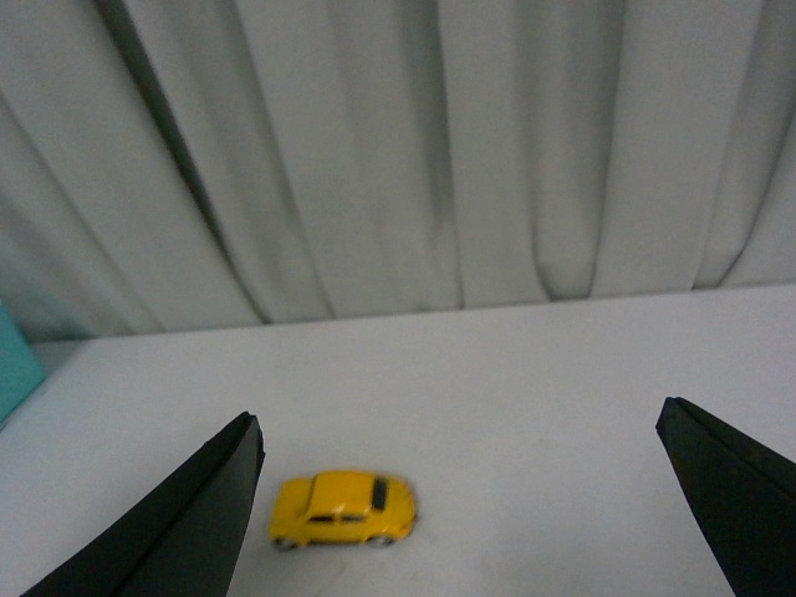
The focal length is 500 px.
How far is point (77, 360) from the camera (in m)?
0.592
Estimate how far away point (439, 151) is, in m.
0.430
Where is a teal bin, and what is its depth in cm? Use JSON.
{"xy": [20, 370], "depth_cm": 54.9}
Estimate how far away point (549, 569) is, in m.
0.304
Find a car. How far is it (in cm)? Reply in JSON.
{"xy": [338, 506], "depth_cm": 32.2}
